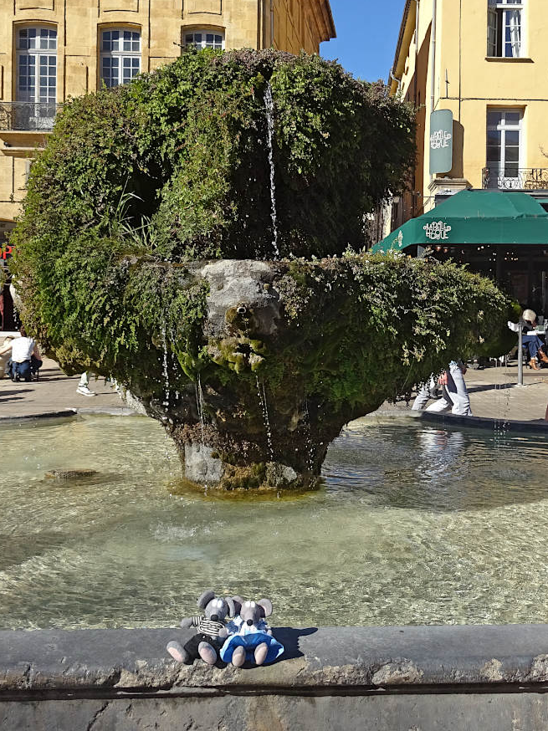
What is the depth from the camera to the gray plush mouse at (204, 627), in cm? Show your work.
Edges: (213, 591), (183, 663)
Actual span parallel to the image plane ≈ 22.4 cm
Apparent span = √((213 - 183)² + (663 - 591)²) = 78 px
Focal length ≈ 790 px
Distance from the camera = focal length · actual span / apparent span = 790 · 22.4 / 78 = 226.9 cm
